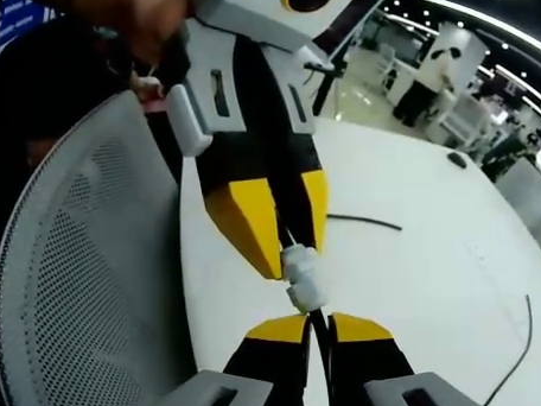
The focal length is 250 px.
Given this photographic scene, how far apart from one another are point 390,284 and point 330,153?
318 millimetres

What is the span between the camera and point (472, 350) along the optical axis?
0.26 meters

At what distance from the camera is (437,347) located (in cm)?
26.2

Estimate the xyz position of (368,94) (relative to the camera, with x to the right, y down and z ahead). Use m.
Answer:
(1.634, -1.874, 3.778)

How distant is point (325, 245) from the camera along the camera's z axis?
1.181 feet

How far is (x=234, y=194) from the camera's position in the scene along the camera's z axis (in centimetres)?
9.9

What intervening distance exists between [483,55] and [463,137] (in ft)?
13.54

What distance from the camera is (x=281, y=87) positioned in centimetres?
12.8

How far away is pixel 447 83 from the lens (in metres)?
2.55

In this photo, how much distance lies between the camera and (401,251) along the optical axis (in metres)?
0.39

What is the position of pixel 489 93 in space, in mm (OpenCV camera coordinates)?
(2673, -1381, 2003)

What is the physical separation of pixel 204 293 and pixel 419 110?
3.85 metres

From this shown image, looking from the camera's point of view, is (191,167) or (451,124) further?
(451,124)

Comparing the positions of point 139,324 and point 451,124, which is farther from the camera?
point 451,124

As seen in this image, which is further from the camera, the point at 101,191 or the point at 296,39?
the point at 101,191

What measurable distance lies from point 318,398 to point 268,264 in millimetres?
211

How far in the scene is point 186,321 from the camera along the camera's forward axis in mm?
258

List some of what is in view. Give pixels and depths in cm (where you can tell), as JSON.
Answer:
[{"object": "gland", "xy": [299, 272], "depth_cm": 11.0}, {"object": "thin black cable", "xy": [318, 324]}]
